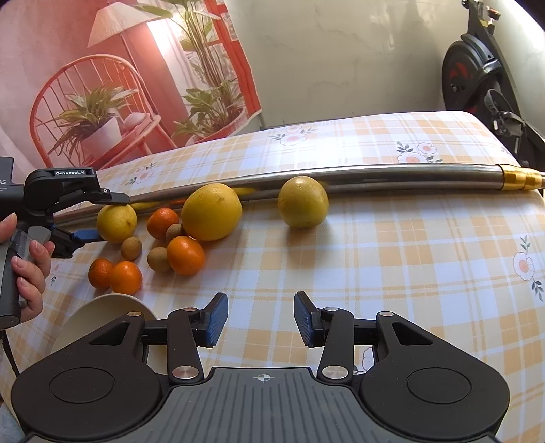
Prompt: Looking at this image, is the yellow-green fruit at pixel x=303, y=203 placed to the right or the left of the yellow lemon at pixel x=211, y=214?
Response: right

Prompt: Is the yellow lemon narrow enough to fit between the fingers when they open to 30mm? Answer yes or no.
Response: no

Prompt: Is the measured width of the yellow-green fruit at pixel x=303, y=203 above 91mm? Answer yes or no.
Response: no

